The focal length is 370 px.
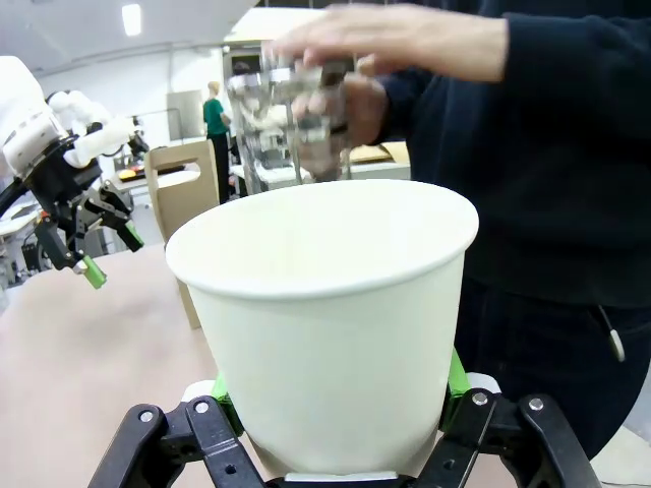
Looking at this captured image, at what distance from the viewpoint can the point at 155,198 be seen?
442 millimetres

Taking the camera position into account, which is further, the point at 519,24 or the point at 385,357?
the point at 519,24

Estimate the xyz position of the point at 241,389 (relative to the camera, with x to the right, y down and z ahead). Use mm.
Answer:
(-21, 34, 86)

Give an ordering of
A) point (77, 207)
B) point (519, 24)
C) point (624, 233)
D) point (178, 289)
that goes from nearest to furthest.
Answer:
point (519, 24) < point (624, 233) < point (77, 207) < point (178, 289)

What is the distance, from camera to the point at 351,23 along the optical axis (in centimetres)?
23.3

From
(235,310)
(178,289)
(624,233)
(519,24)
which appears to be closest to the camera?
(235,310)

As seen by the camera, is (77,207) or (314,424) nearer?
(314,424)

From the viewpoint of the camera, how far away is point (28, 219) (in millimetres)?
1730

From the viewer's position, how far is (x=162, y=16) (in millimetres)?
3656

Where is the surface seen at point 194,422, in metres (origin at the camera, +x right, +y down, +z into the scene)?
(-0.036, 0.047, 0.090)

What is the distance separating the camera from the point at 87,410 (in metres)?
0.301

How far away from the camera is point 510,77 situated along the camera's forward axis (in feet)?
0.668

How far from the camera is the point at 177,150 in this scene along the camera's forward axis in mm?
458

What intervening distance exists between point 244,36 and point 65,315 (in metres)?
6.218

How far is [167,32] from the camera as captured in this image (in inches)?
171.56

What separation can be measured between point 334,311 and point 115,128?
0.387 meters

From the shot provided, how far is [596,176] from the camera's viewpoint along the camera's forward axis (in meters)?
0.215

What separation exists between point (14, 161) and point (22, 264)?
2.098 metres

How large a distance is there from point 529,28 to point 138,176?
6.573ft

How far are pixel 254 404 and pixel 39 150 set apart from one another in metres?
0.415

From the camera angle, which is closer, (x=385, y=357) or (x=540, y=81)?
(x=385, y=357)

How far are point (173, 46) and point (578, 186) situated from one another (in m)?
6.582

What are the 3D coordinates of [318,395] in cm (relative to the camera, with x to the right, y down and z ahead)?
(-0.2, 3.2, 7.7)
